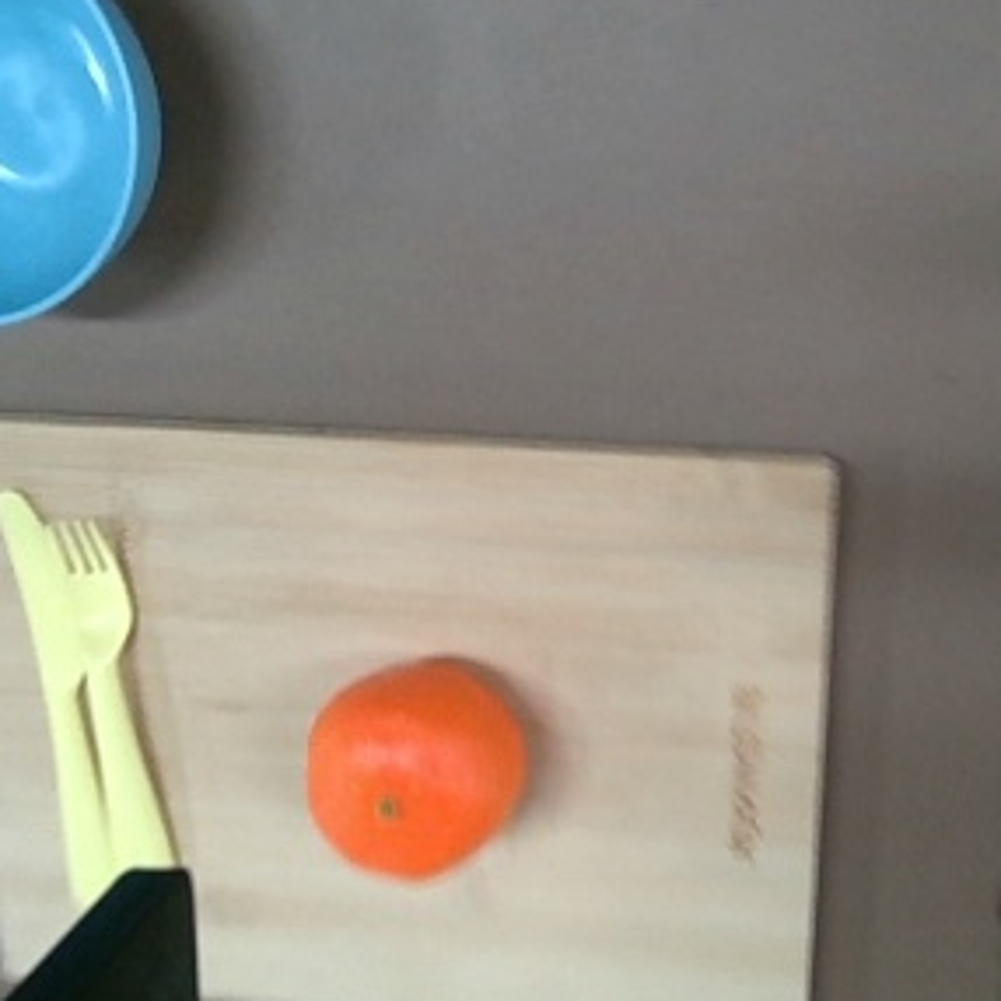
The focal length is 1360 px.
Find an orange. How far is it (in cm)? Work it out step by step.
Location: (418, 761)
Edge pixels: (334, 845), (492, 686)
Apparent span = √((492 - 334)² + (845 - 686)²) = 224 px
Physical span ≈ 7.4 cm
Depth = focal length · physical span / apparent span = 1360 · 7.4 / 224 = 44.9 cm
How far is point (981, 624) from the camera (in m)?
0.487
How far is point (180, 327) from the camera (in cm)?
49.3
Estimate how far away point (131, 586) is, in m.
0.505
